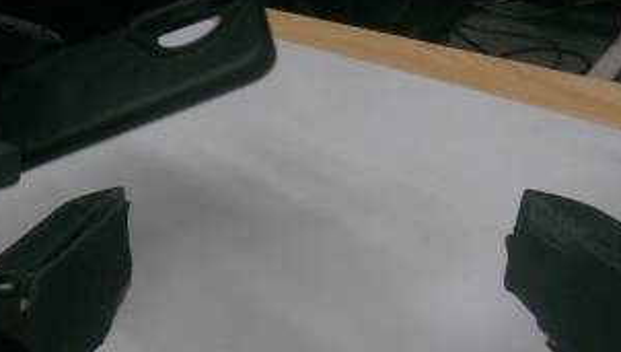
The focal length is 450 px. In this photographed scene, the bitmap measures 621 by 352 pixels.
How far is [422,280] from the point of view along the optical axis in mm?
277

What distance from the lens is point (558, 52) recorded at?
1608 millimetres

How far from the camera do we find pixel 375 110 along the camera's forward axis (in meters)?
0.412

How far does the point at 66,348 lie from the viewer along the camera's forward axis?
6.6cm

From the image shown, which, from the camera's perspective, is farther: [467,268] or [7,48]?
[467,268]

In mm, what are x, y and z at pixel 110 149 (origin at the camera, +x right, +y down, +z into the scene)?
(-193, -26, 415)

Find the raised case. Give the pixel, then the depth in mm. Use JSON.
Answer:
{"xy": [116, 73], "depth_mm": 190}

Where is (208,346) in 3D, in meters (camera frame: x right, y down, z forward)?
(-0.060, 0.101, 0.258)

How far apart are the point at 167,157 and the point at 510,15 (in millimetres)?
1807

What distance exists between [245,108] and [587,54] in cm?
154.4

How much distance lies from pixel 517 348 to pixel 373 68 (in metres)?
0.302

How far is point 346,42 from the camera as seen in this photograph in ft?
1.805

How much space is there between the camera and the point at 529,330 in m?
0.248

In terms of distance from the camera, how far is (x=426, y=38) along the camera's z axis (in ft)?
5.548

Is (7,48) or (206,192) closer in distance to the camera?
(7,48)

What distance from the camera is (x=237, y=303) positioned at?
27.7 cm

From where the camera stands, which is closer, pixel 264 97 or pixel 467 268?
pixel 467 268

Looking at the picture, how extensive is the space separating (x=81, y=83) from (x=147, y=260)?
0.516 feet
